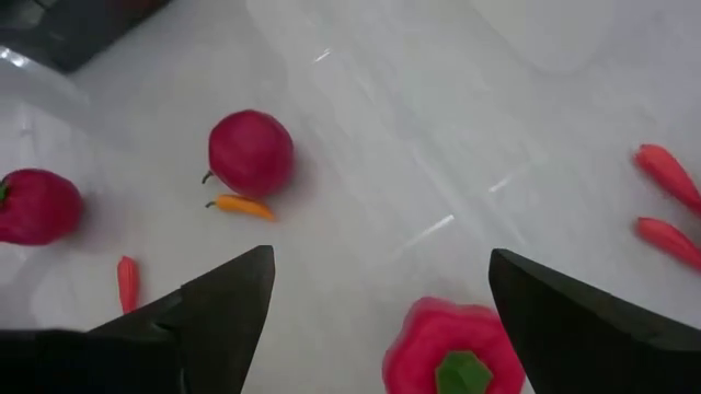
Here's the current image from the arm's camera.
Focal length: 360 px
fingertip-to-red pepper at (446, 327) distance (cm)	10
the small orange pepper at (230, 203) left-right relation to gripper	left
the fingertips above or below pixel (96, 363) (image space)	above
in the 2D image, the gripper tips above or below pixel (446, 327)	above
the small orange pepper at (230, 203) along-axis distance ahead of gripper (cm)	18
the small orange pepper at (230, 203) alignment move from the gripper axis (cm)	left by 11, then down by 5
